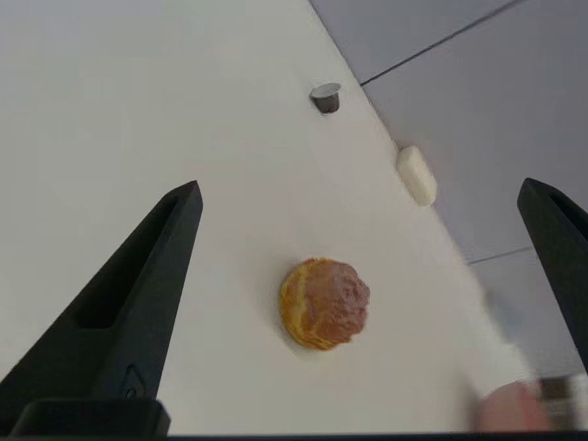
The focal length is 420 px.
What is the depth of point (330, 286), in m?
0.328
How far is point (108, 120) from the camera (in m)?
0.265
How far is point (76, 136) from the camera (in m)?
0.244
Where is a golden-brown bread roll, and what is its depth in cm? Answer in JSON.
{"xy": [324, 291], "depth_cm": 32.6}
